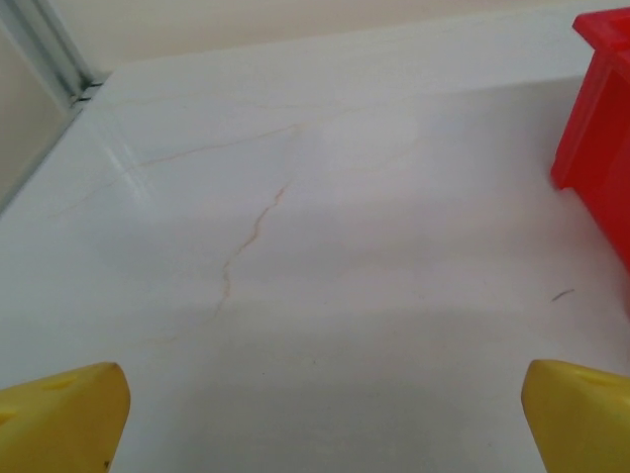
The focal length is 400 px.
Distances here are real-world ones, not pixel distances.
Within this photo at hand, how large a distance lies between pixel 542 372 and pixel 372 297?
110 millimetres

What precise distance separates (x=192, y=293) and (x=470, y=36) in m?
0.325

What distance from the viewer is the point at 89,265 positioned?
23.8 cm

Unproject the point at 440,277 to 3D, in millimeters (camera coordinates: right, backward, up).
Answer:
(62, -195, -20)

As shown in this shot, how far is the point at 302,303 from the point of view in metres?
0.198

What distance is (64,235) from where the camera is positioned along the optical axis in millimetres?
260

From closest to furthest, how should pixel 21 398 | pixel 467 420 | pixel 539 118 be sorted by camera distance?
pixel 21 398 → pixel 467 420 → pixel 539 118

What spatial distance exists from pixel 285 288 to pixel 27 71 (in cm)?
38.7

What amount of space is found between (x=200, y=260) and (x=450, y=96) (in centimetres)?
21.6

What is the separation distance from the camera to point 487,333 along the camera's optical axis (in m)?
0.173

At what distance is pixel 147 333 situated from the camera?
200 mm

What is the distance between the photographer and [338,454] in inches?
5.95

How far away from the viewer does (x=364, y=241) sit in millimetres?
217

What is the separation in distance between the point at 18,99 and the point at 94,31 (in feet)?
0.349

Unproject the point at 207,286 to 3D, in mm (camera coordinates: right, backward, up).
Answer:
(-58, -214, -27)

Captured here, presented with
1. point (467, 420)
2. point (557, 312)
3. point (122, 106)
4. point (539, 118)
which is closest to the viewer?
point (467, 420)

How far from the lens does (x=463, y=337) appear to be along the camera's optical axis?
17.4 centimetres

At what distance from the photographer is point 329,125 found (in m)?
0.294

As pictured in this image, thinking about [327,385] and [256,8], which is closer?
[327,385]

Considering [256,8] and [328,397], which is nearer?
[328,397]

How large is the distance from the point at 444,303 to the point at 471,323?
0.015m

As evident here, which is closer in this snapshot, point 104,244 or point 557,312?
point 557,312

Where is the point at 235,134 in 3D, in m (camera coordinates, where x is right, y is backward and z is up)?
(-0.061, -0.305, 0.078)
